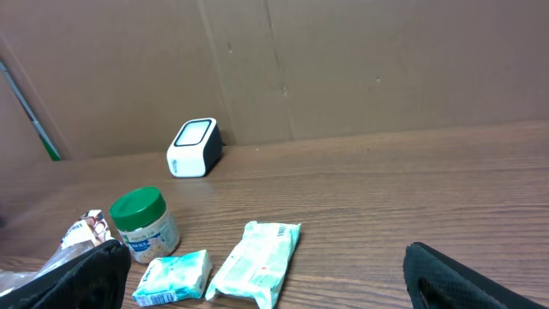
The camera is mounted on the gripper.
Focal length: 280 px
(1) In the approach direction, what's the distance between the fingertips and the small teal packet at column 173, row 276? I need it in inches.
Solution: 5.8 inches ahead.
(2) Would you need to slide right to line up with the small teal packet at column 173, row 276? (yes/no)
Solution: no
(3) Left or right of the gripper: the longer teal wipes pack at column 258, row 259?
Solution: Left, I think.
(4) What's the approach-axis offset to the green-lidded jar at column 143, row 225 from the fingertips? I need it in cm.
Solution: Still 20.6 centimetres.
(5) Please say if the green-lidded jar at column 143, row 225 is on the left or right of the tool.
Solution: My answer: left.
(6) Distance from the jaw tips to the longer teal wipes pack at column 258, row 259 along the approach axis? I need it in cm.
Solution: The longer teal wipes pack at column 258, row 259: 16.3 centimetres.
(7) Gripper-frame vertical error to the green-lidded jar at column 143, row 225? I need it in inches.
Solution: Go 6.1 inches down.
